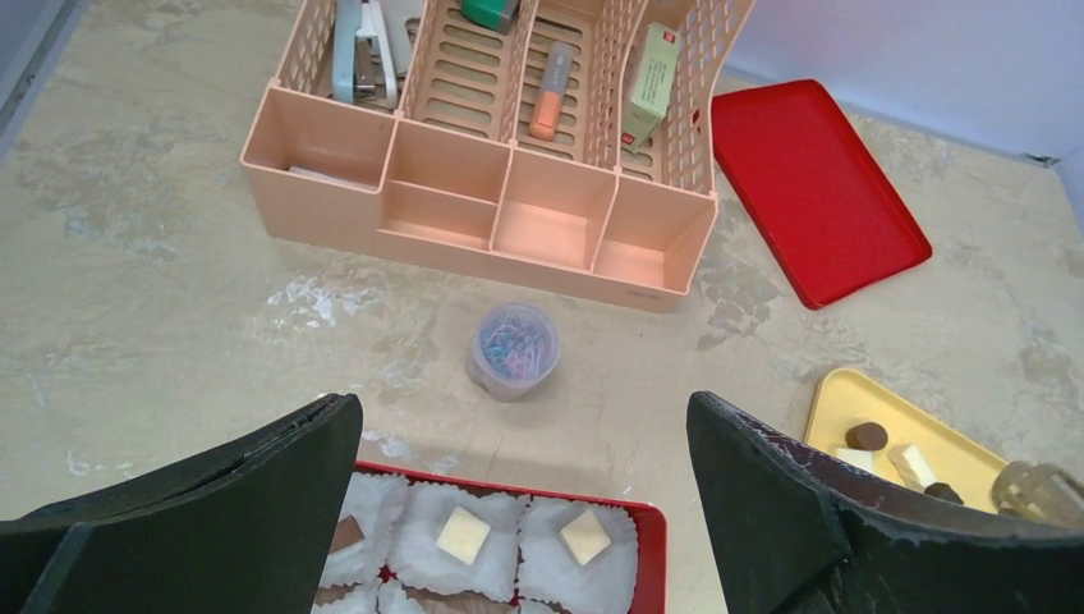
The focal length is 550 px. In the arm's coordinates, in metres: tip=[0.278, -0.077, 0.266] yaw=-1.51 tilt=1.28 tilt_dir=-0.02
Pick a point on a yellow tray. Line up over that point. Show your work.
Yellow tray: pixel (851, 402)
Going straight down, the gripper lands at: (436, 499)
Error right in the picture ≈ 0.364 m
Error up in the picture ≈ 0.096 m
Picture right, in the arm's axes = (cos(yaw), sin(yaw)) = (cos(-1.51), sin(-1.51)) = (0.061, -0.998)
Picture up, in the arm's axes = (-sin(yaw), cos(yaw)) = (0.998, 0.061)
Move = error right × picture right + error up × picture up = 0.364 × (0.061, -0.998) + 0.096 × (0.998, 0.061) = (0.118, -0.357) m
New position = tip + move = (0.278, -0.077) + (0.118, -0.357) = (0.396, -0.434) m
Length of the move = √(0.118² + (-0.357)²) = 0.376 m
Already lined up (within 0.02 m)? 0.376 ≥ 0.02, so no
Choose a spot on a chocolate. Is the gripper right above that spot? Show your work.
Chocolate: pixel (867, 438)
Going straight down, the gripper lands at: (436, 499)
Error right in the picture ≈ 0.358 m
Error up in the picture ≈ 0.061 m
Picture right, in the arm's axes = (cos(yaw), sin(yaw)) = (cos(-1.51), sin(-1.51)) = (0.061, -0.998)
Picture up, in the arm's axes = (-sin(yaw), cos(yaw)) = (0.998, 0.061)
Move = error right × picture right + error up × picture up = 0.358 × (0.061, -0.998) + 0.061 × (0.998, 0.061) = (0.083, -0.354) m
New position = tip + move = (0.278, -0.077) + (0.083, -0.354) = (0.361, -0.431) m
Length of the move = √(0.083² + (-0.354)²) = 0.364 m
Lined up (within 0.02 m)? 0.364 ≥ 0.02, so no
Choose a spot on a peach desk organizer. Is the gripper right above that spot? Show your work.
Peach desk organizer: pixel (566, 216)
Going straight down, the gripper lands at: (436, 499)
Error right in the picture ≈ 0.085 m
Error up in the picture ≈ 0.222 m
Picture right, in the arm's axes = (cos(yaw), sin(yaw)) = (cos(-1.51), sin(-1.51)) = (0.061, -0.998)
Picture up, in the arm's axes = (-sin(yaw), cos(yaw)) = (0.998, 0.061)
Move = error right × picture right + error up × picture up = 0.085 × (0.061, -0.998) + 0.222 × (0.998, 0.061) = (0.227, -0.071) m
New position = tip + move = (0.278, -0.077) + (0.227, -0.071) = (0.505, -0.148) m
Length of the move = √(0.227² + (-0.071)²) = 0.238 m
Lined up (within 0.02 m)? 0.238 ≥ 0.02, so no
